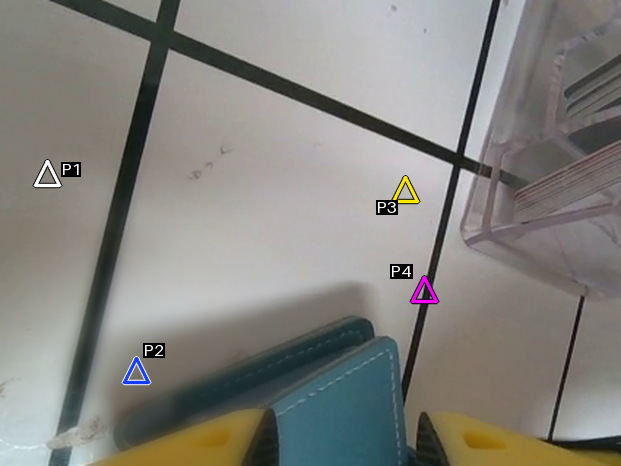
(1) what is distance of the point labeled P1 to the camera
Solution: About 112 mm
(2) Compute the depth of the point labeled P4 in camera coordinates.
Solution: About 180 mm
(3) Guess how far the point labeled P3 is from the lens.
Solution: About 169 mm
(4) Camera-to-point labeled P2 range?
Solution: About 128 mm
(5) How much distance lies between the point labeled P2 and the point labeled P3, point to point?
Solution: About 88 mm
